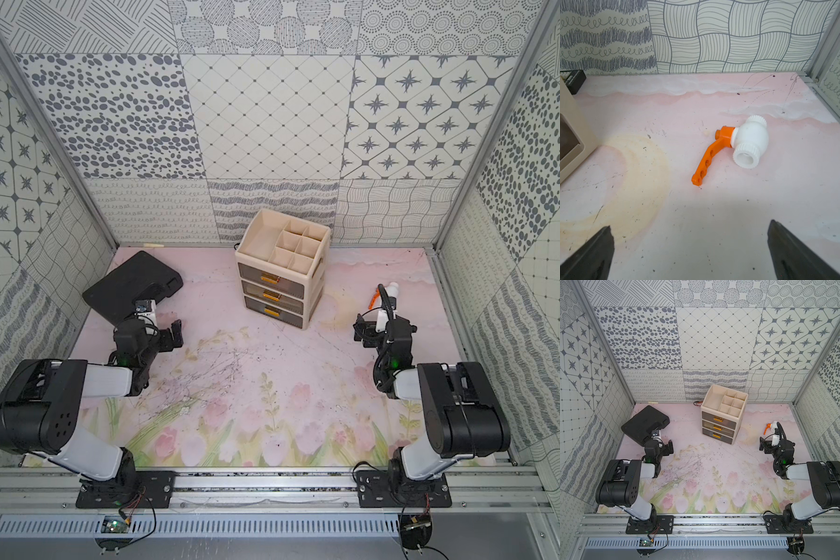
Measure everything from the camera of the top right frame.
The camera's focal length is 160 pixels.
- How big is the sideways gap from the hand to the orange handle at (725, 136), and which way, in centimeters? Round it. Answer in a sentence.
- For the fingers to line up with the orange handle at (725, 136), the hand should shift 5 centimeters right.
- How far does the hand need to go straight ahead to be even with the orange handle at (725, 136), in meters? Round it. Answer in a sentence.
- Along the gripper's pointing direction, the orange handle at (725, 136) lies ahead of the fingertips by 0.14 meters.
